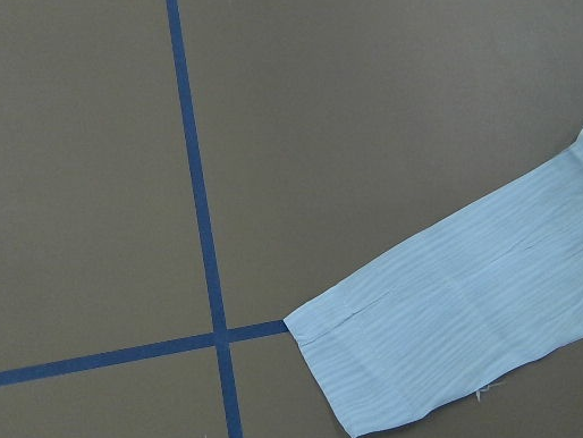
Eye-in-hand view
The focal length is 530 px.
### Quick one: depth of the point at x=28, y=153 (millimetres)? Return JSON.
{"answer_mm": 432}

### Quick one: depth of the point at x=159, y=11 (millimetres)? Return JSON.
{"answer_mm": 479}

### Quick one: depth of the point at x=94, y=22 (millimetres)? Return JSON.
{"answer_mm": 474}

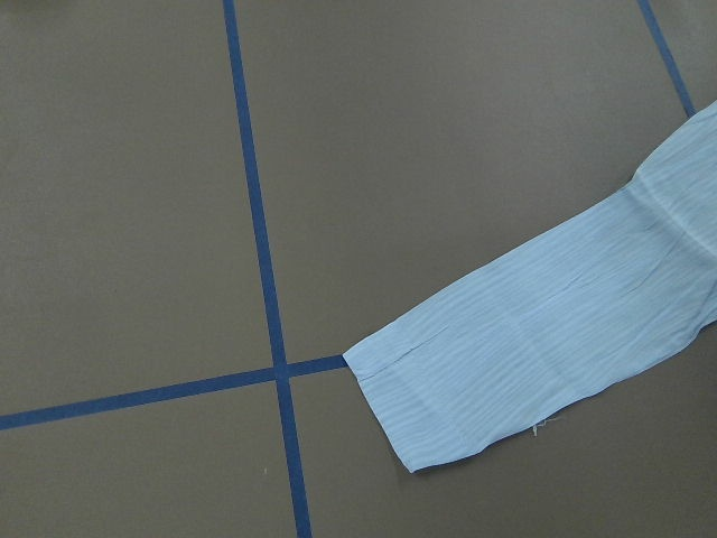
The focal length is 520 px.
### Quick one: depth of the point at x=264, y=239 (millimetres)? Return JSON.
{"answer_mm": 421}

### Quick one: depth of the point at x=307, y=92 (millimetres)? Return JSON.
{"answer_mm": 463}

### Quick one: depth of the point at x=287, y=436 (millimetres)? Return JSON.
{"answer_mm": 377}

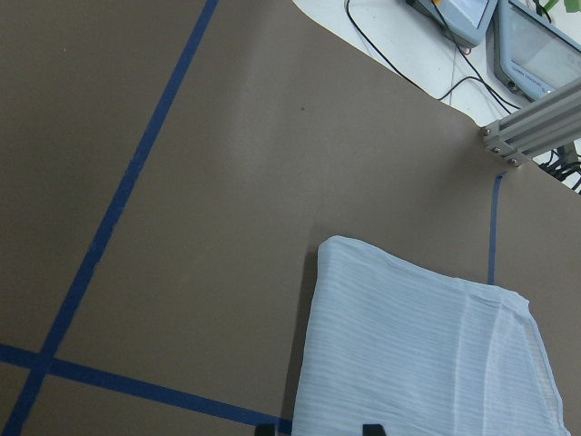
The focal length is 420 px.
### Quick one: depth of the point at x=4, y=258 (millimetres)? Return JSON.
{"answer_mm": 274}

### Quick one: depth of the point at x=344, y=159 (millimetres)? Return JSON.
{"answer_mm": 433}

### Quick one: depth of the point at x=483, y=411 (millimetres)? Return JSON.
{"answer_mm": 421}

